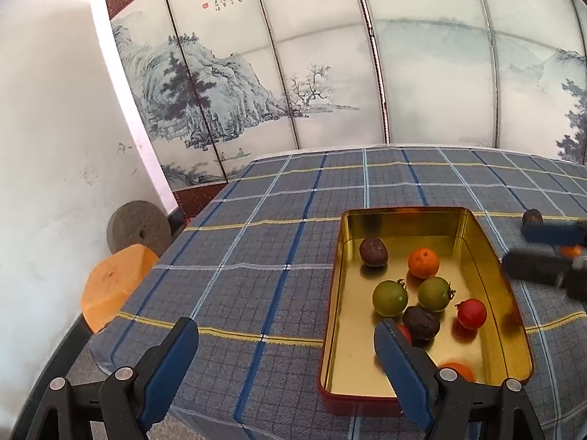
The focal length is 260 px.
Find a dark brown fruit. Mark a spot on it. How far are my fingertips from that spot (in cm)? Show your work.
Where the fingertips would meet: at (283, 317), depth ≈ 13.1 cm
Dark brown fruit: at (373, 252), depth ≈ 30.1 cm
Ahead = object depth - fingertip depth = 30.1 - 13.1 = 17.0 cm
Right of the fingertips ≈ 10.9 cm
Down from the fingertips ≈ -3.1 cm
Distance = √(ahead² + right² + down²) = √(17.0² + 10.9² + (-3.1)²) = 20.4 cm
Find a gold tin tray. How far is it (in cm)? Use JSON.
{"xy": [352, 377], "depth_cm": 21.1}
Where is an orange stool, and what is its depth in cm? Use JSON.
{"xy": [117, 275], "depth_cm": 75.9}
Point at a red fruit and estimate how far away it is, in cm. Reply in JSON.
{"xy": [471, 315], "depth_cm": 19.4}
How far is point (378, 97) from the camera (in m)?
0.882
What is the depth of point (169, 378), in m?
0.077
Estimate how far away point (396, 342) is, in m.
0.087
